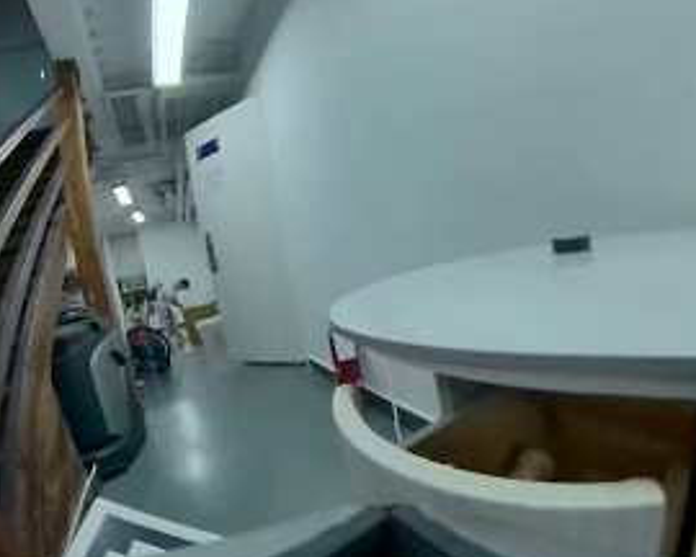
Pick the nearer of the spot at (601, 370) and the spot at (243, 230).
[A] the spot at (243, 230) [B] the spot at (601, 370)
B
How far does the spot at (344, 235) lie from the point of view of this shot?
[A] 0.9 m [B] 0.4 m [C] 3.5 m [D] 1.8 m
D
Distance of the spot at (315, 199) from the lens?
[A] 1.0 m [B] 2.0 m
B
